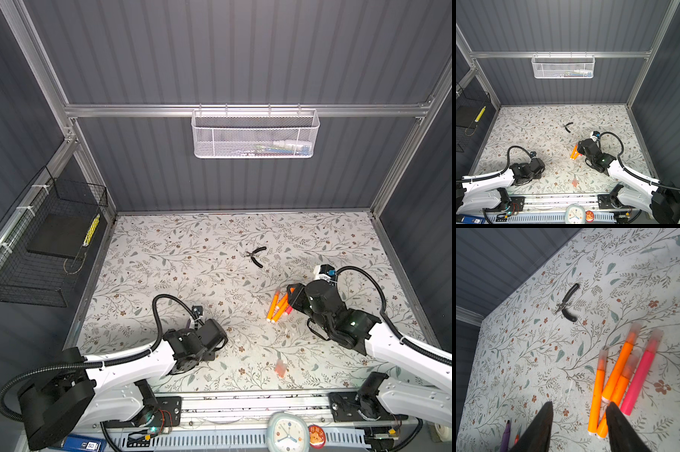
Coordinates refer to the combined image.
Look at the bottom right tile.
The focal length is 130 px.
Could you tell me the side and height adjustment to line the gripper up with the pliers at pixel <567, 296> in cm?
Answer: left: 2.9, up: 2.7
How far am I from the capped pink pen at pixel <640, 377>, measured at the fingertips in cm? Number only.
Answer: 12.9
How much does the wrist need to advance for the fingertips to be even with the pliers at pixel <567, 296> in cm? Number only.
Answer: 28.4
